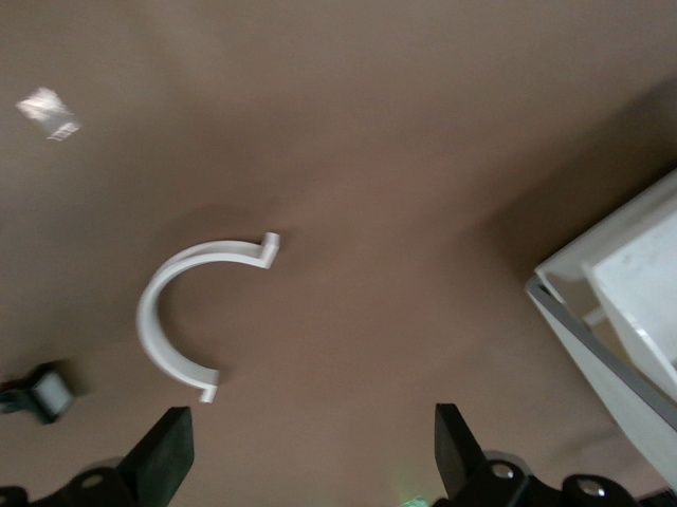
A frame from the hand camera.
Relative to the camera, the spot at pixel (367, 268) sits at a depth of forty-one centimetres.
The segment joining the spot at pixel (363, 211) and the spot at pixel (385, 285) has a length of nine centimetres.
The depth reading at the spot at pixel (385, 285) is forty-two centimetres.
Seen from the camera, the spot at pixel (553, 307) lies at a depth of forty-one centimetres.
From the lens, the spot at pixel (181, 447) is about fourteen centimetres away.
